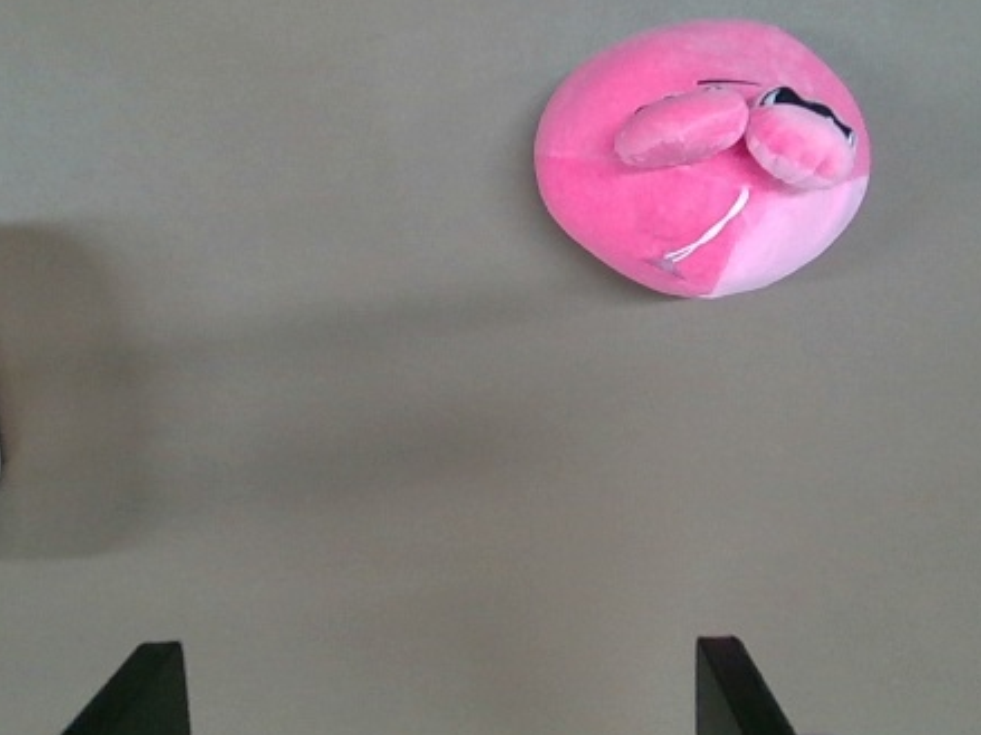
Planning a pinch grasp on the toy: how wide is it? Use inches. Digits only.
Answer:
6.6
camera to the toy distance pls
Use inches. Digits only.
Answer:
17.3
